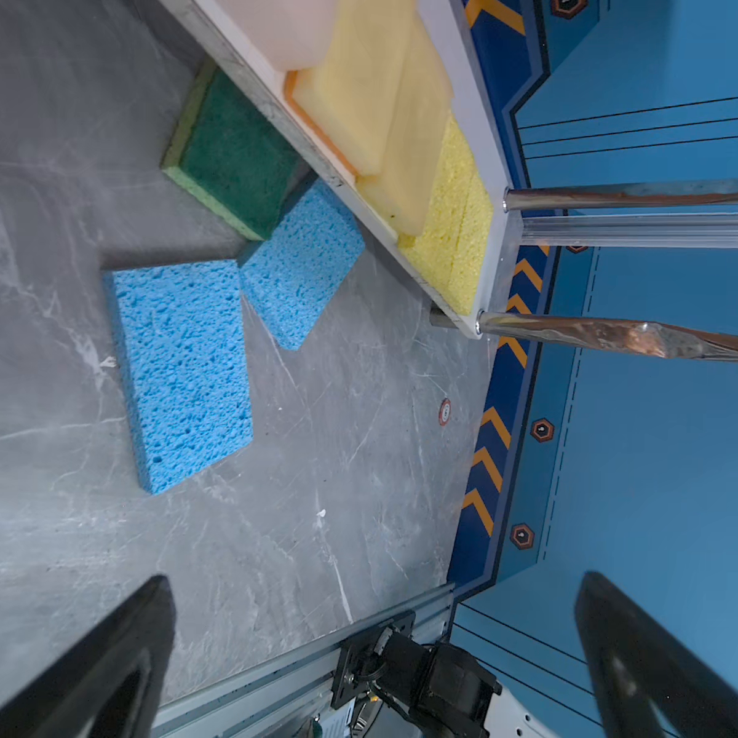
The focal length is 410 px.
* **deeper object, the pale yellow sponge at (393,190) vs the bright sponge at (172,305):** the pale yellow sponge
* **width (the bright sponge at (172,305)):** 7 cm
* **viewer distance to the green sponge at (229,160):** 24 cm
